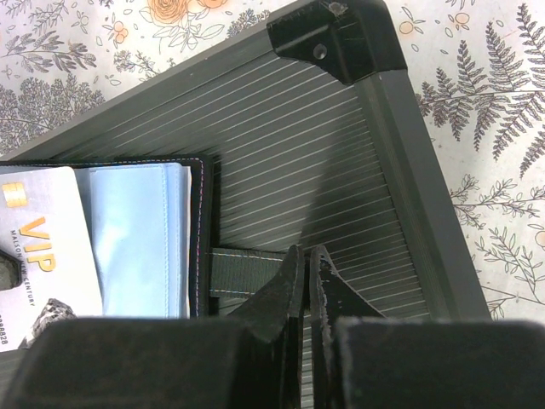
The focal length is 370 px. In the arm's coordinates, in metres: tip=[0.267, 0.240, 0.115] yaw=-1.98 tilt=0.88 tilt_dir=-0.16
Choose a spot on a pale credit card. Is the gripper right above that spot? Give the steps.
Pale credit card: at (19, 209)
Where the gripper would land: (356, 230)
Offset right in the image ≈ -0.137 m
Offset up in the image ≈ 0.018 m
Image right, in the arm's axes = (cos(yaw), sin(yaw)) = (cos(-1.98), sin(-1.98)) = (-0.398, -0.917)
Image up, in the arm's axes = (-sin(yaw), cos(yaw)) = (0.917, -0.398)
Move = offset right × image right + offset up × image up = -0.137 × (-0.398, -0.917) + 0.018 × (0.917, -0.398) = (0.071, 0.118) m
New position = tip + move = (0.267, 0.240) + (0.071, 0.118) = (0.338, 0.358) m
Distance to move = √(0.071² + 0.118²) = 0.138 m
Lined up (within 0.02 m)? 0.138 ≥ 0.02, so no
